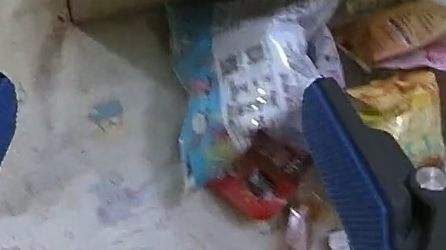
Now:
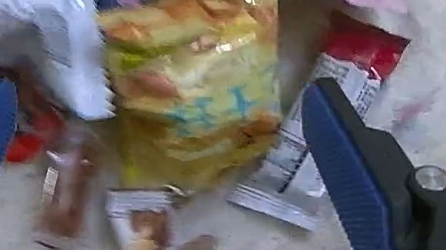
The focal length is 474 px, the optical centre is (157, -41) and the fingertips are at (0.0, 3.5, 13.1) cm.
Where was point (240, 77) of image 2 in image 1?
[426, 128]
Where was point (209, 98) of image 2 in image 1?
[411, 142]
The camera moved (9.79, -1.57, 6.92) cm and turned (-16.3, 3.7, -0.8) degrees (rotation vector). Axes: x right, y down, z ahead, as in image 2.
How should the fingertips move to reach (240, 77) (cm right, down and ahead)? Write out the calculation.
Match in image 1: (426, 128)
Lens distortion: too large to triangulate
Estimated depth ≈ 17.0 cm
Right of the camera ≈ 3.1 cm
Down from the camera ≈ 4.4 cm
From the fingertips = (right, down, depth) - fingertips = (3.1, 4.4, 17.0) - (0.0, 3.5, 13.1) = (3.1, 0.9, 3.9) cm
If I closed now, would that point be between the fingertips? no
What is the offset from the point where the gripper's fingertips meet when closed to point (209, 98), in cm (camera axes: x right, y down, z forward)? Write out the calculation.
Match in image 1: (411, 142)
Lens distortion: too large to triangulate
Estimated depth ≈ 16.5 cm
Right of the camera ≈ 1.9 cm
Down from the camera ≈ 5.0 cm
From the fingertips = (right, down, depth) - fingertips = (1.9, 5.0, 16.5) - (0.0, 3.5, 13.1) = (1.9, 1.5, 3.4) cm
If I closed now, would that point be between the fingertips? no
